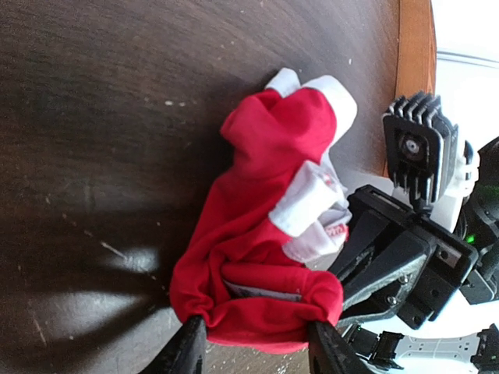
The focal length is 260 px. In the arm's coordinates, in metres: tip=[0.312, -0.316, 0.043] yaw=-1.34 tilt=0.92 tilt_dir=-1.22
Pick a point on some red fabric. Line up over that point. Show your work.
Red fabric: at (276, 132)
Spot straight below the gripper: (259, 328)
Gap right in the image ≈ 0.021 m
Gap up in the image ≈ 0.071 m
Image right, in the arm's axes = (cos(yaw), sin(yaw)) = (cos(-1.34), sin(-1.34)) = (0.229, -0.973)
Image up, in the arm's axes = (-sin(yaw), cos(yaw)) = (0.973, 0.229)
Move = gap right × image right + gap up × image up = 0.021 × (0.229, -0.973) + 0.071 × (0.973, 0.229) = (0.074, -0.004) m
Target = tip + move = (0.312, -0.316) + (0.074, -0.004) = (0.386, -0.320) m
Distance to move = √(0.074² + (-0.004)²) = 0.074 m
Lined up before the move (within 0.02 m)? 0.074 ≥ 0.02, so no
